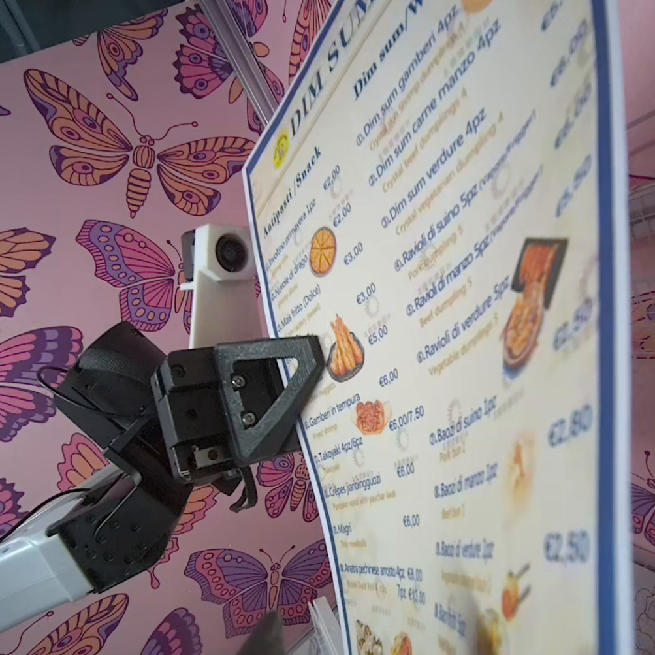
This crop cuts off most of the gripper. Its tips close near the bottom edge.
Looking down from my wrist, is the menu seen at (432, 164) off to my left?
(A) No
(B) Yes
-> A
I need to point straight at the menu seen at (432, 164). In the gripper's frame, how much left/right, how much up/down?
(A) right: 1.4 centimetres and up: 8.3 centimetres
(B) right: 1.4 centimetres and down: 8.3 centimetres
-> A
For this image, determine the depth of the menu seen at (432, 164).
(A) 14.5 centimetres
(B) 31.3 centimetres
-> A
